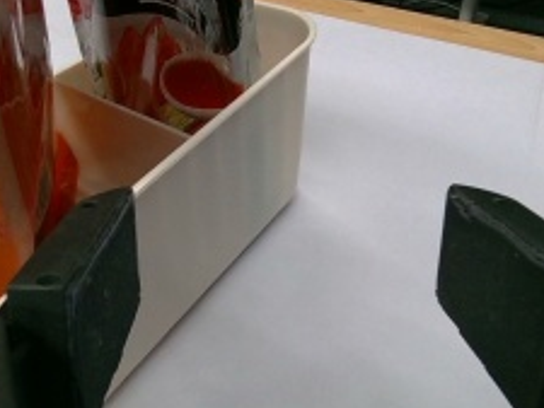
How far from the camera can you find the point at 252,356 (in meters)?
0.213

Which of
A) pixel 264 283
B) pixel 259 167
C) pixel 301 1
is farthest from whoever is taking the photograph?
pixel 301 1

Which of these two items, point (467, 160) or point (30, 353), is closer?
point (30, 353)

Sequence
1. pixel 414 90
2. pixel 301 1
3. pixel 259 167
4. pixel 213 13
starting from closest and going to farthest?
pixel 213 13
pixel 259 167
pixel 414 90
pixel 301 1

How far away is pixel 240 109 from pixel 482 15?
1853mm

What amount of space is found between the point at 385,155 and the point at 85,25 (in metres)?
0.173

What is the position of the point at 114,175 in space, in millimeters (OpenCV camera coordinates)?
(-80, -15, 264)

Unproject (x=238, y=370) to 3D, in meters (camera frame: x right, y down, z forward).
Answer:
(-0.014, 0.066, 0.209)

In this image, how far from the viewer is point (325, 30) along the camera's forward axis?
40.4cm

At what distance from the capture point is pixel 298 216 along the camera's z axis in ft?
0.874

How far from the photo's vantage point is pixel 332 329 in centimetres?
22.1

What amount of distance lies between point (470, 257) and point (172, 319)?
14.3cm

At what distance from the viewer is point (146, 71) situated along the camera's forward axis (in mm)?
223

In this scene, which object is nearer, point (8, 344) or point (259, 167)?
point (8, 344)

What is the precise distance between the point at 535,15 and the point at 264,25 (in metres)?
1.868

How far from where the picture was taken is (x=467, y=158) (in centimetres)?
29.4

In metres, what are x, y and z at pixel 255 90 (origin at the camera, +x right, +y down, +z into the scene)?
(-0.006, -0.040, 0.184)

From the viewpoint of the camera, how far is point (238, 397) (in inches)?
7.93

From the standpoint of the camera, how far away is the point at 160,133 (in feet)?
0.715

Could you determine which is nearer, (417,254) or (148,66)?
(148,66)

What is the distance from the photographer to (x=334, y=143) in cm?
30.5

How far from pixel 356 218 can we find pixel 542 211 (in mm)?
91

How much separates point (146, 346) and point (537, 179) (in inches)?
8.41
